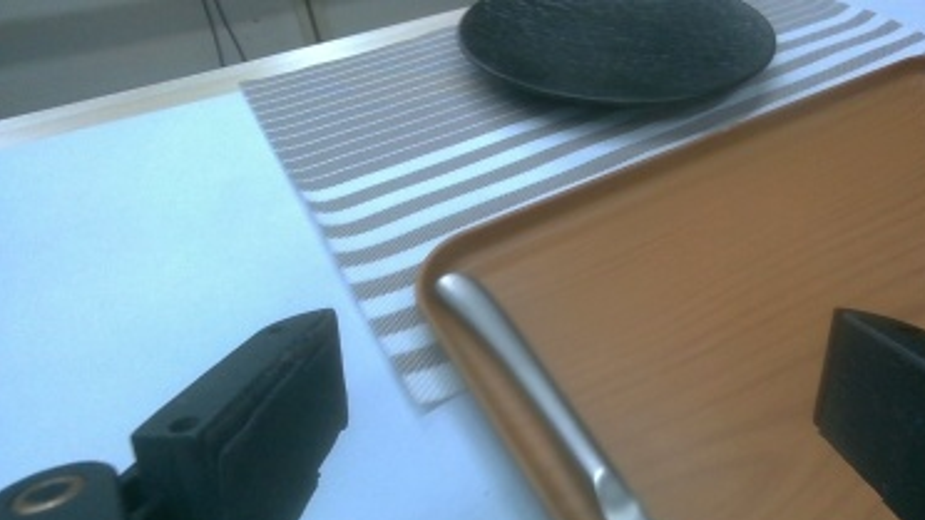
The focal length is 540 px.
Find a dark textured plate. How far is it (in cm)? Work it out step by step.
Pixel: (593, 51)
Endpoints: (463, 52), (772, 52)
Apparent span = 772 - 463 = 309 px
Physical span ≈ 19.2 cm
Depth = focal length · physical span / apparent span = 540 · 19.2 / 309 = 33.6 cm
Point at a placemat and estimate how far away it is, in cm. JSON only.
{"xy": [421, 150], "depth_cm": 30.3}
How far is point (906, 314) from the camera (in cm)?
21.5
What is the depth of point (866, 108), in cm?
32.0
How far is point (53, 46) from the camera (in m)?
0.958
